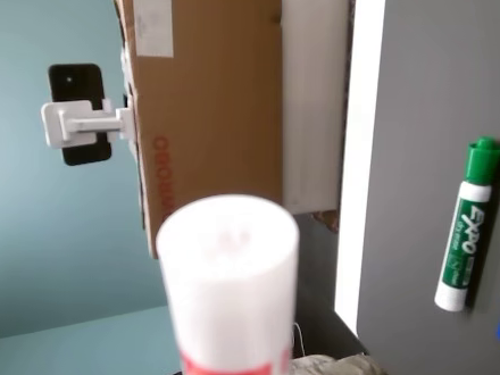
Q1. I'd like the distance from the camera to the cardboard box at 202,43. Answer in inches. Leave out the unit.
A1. 23.6

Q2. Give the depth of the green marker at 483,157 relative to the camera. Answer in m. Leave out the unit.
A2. 0.236

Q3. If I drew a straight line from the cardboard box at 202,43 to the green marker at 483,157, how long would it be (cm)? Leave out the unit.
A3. 46.6

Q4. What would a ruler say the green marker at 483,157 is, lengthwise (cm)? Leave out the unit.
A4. 11.9

